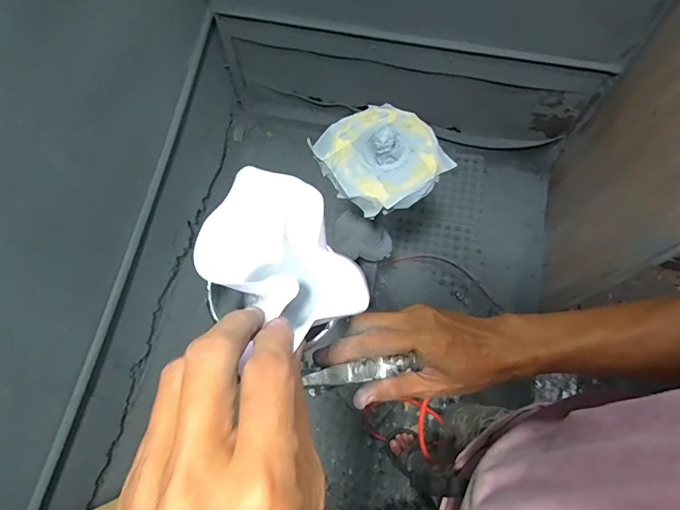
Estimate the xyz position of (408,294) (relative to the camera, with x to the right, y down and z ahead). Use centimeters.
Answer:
(23.1, 13.3, 146.8)

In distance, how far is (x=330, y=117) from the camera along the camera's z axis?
5.683 ft

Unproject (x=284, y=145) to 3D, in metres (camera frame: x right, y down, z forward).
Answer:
(-0.213, -0.418, 1.655)

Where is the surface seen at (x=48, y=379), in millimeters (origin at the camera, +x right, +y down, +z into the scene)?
(-671, 287, 977)

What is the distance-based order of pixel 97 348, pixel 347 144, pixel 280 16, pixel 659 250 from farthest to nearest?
1. pixel 280 16
2. pixel 97 348
3. pixel 659 250
4. pixel 347 144

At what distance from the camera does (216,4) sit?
138.6 centimetres

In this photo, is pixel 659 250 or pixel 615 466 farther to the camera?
pixel 659 250

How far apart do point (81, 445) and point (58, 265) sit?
0.472 m

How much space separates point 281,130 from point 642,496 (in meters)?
1.603

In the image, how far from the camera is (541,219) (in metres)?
1.543

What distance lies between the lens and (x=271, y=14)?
1379 mm

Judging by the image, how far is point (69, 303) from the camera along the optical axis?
1038 mm

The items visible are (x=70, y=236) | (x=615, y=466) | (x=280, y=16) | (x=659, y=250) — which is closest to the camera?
(x=615, y=466)

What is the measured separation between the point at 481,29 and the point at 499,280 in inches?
30.40

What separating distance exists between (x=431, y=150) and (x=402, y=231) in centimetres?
95.5

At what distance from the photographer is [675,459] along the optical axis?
23.3 centimetres

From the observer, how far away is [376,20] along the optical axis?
131.0 cm

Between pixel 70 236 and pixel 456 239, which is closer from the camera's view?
pixel 70 236

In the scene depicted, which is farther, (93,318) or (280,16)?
(280,16)

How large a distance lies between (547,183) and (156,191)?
133.9 cm

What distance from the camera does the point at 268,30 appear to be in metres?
1.438

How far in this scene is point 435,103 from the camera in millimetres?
1533

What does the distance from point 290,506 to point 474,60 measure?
1.397m
